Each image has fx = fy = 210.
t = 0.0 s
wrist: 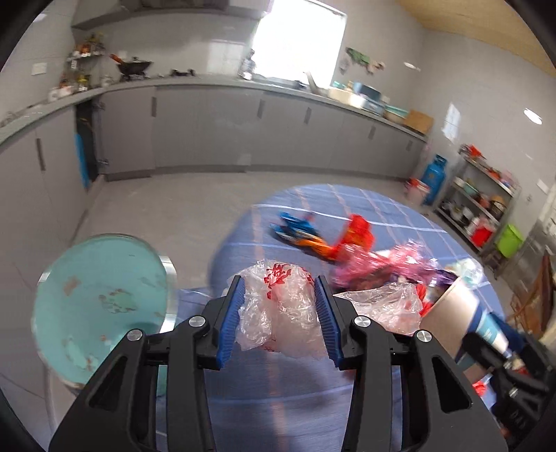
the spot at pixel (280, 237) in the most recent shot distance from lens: 0.30 m.
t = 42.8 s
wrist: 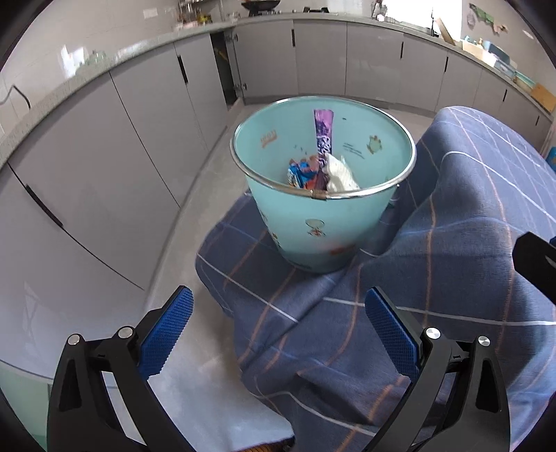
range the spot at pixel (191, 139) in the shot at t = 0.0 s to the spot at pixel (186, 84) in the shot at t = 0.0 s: 0.44 m.
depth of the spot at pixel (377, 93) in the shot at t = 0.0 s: 2.07 m.
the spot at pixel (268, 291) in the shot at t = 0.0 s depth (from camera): 0.12 m.
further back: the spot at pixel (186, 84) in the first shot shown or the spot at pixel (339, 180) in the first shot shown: The spot at pixel (339, 180) in the first shot shown.
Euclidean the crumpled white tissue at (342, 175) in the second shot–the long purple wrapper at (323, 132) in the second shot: 0.08 m.
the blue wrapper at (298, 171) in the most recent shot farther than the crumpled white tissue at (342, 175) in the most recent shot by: 0.06 m.
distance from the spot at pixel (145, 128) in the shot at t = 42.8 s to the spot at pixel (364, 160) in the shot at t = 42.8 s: 0.70 m.
